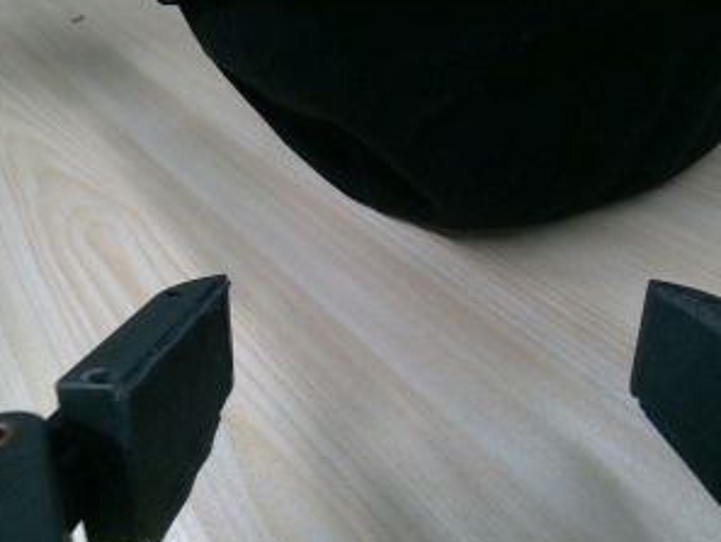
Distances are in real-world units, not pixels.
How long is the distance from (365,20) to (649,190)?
102 mm

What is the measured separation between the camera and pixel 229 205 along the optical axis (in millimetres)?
191

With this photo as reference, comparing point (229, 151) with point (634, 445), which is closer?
point (634, 445)

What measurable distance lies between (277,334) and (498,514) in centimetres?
7.4

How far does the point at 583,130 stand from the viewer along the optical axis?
0.384 ft

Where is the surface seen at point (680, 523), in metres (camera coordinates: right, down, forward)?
(0.064, 0.050, 0.102)

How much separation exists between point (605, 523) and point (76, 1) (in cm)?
41.1

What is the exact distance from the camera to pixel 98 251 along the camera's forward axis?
0.621 feet

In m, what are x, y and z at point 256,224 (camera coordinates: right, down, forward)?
(-0.035, -0.016, 0.181)

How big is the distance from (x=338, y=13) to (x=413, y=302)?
0.077 metres

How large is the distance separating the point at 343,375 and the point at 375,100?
0.069 m

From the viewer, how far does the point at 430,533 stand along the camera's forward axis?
0.111 meters

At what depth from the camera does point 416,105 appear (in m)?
0.115

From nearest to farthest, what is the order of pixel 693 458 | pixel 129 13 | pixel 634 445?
1. pixel 693 458
2. pixel 634 445
3. pixel 129 13

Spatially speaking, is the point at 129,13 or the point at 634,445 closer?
the point at 634,445

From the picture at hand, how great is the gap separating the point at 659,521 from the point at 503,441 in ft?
0.110

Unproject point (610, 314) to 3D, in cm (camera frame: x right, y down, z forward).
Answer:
(6.5, 1.1, 13.4)

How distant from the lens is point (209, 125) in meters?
0.226

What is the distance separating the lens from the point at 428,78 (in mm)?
110

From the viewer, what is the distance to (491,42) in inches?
3.98

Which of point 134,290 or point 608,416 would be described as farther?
point 134,290

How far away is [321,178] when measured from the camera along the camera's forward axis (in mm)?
189

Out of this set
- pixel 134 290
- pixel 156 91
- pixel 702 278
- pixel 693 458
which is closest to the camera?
pixel 693 458
